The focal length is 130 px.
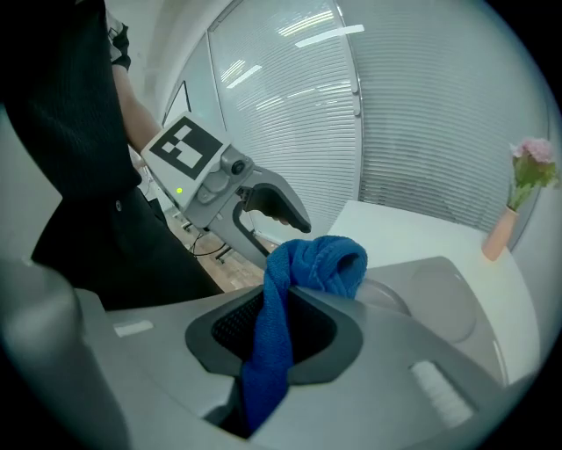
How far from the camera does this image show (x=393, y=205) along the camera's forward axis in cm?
57.7

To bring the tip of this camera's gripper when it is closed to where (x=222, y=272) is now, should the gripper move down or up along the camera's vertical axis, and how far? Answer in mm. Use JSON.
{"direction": "down", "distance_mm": 486}

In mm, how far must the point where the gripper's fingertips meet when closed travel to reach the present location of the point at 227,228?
76

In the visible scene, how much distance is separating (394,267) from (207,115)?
5.423 ft

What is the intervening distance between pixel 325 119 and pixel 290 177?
416 millimetres

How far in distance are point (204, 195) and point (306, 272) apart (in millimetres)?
124

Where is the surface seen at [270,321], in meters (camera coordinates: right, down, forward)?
(-0.008, 0.077, 0.090)

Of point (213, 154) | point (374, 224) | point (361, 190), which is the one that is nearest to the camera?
point (213, 154)

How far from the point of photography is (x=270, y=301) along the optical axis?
0.10 m

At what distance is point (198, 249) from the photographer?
1.78 meters

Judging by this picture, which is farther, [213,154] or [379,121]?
[379,121]

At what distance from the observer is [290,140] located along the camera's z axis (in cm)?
72.7

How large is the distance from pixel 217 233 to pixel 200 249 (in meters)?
2.00

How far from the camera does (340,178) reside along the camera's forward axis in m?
0.68

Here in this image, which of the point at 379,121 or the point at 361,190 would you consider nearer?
the point at 379,121

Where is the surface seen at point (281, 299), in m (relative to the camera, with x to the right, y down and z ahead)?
(0.001, 0.061, 0.098)

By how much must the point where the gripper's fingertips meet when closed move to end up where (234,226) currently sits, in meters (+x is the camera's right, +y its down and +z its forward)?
(-0.044, -0.049, 0.035)

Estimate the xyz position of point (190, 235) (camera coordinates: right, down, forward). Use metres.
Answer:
(-1.603, 0.216, 2.123)

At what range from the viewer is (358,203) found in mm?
396

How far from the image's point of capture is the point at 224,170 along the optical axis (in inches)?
5.21

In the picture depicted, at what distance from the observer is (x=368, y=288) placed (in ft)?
0.35

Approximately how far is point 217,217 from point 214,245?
1860 millimetres

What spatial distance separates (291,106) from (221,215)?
2.624ft

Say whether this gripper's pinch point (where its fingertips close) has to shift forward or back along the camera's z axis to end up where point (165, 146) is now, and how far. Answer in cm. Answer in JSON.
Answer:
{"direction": "back", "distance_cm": 2.0}

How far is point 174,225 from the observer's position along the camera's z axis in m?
2.54

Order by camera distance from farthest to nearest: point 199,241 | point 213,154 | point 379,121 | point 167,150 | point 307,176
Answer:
point 199,241
point 307,176
point 379,121
point 213,154
point 167,150
